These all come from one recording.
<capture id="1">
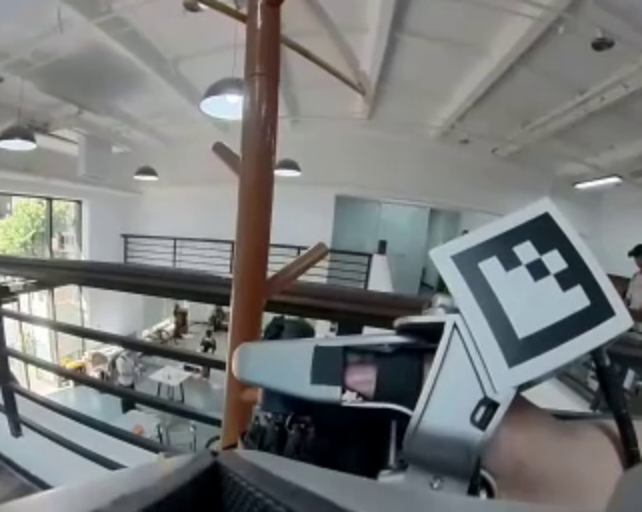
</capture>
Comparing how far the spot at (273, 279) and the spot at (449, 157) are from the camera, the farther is the spot at (449, 157).
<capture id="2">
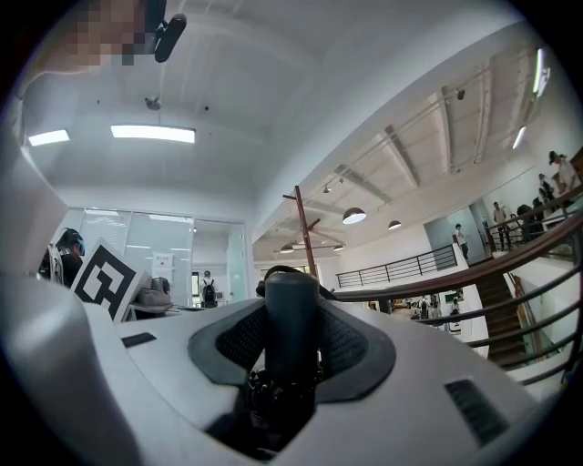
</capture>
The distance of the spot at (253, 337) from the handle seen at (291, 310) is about 0.03 metres.
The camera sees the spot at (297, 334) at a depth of 0.09 metres.
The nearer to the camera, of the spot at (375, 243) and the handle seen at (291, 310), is the handle seen at (291, 310).
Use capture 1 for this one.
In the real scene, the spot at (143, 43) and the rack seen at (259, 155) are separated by 4.10 metres, point to point.
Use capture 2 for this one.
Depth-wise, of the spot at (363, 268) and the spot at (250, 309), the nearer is the spot at (250, 309).
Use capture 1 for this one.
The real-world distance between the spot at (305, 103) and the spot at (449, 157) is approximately 2.77 metres.
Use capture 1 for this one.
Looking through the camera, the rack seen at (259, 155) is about 0.26 metres away.
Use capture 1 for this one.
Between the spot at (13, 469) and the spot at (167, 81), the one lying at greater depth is the spot at (167, 81).
